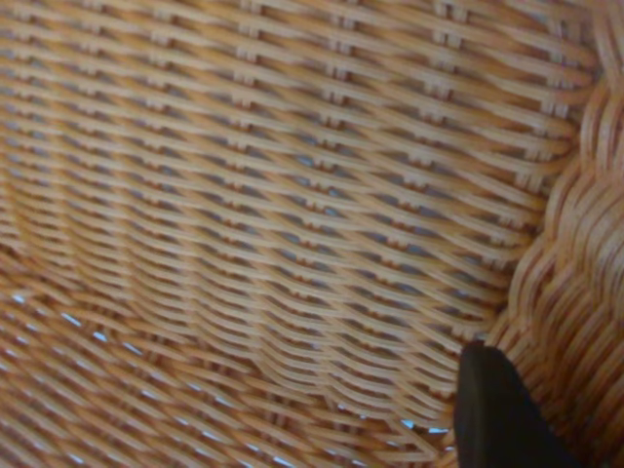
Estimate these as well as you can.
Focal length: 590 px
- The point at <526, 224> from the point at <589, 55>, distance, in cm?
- 3.9 centimetres
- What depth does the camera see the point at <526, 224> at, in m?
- 0.141 metres
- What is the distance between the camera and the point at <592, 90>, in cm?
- 12.5 centimetres
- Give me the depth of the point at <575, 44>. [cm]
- 12.4 centimetres
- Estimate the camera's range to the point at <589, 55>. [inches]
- 4.9 inches
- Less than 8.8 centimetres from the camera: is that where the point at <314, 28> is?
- Nope
